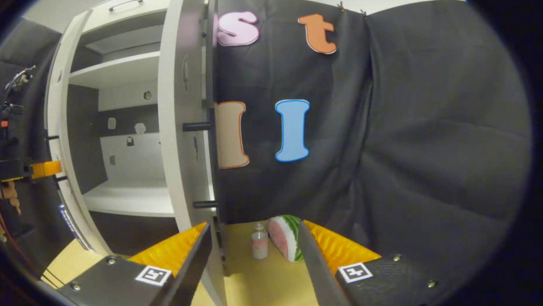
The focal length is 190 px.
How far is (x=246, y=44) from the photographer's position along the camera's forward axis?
0.603m

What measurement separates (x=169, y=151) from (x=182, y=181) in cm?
3.3

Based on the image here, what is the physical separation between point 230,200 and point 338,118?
63.7 centimetres

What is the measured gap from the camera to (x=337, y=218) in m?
1.050

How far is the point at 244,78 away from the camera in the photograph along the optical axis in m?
0.648

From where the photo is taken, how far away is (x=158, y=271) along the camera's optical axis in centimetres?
6.1

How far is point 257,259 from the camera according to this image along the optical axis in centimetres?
70.9

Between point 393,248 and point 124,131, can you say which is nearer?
point 124,131

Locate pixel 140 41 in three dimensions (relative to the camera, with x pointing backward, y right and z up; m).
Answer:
(-0.389, -0.410, 0.406)

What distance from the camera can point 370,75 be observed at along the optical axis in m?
0.742

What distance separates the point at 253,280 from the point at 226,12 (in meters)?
1.232

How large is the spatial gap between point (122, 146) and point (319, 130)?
2.659 ft

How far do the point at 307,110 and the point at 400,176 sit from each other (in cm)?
52.5

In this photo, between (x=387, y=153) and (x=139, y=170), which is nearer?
(x=139, y=170)

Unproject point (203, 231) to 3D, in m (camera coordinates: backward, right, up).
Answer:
(-0.126, -0.050, -0.068)

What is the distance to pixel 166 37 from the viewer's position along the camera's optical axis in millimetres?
117

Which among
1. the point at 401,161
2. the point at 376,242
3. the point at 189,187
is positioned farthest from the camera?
the point at 376,242

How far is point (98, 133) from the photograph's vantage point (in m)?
0.469

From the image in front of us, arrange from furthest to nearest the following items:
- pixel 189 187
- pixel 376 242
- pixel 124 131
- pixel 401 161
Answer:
1. pixel 376 242
2. pixel 401 161
3. pixel 124 131
4. pixel 189 187

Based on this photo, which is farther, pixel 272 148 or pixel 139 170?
pixel 272 148

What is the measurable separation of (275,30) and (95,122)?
0.806 meters

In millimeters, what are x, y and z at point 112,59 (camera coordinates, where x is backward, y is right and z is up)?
(-398, -551, 374)

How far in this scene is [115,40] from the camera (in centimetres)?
31.3
